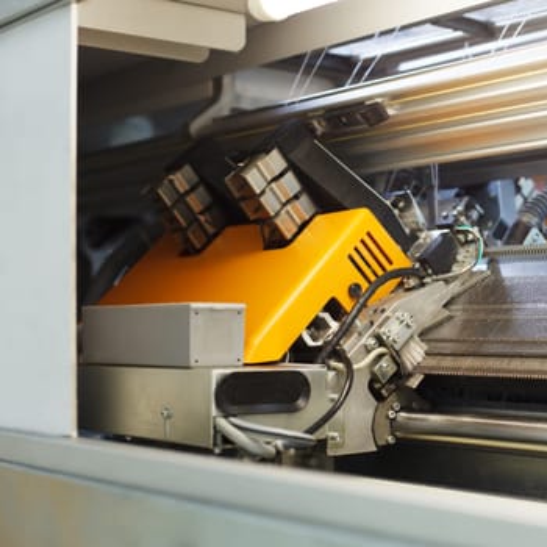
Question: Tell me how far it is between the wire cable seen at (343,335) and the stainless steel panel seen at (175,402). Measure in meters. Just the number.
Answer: 0.22

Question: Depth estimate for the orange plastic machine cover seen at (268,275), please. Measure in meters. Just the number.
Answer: 1.80

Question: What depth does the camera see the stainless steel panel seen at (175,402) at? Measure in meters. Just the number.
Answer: 1.63

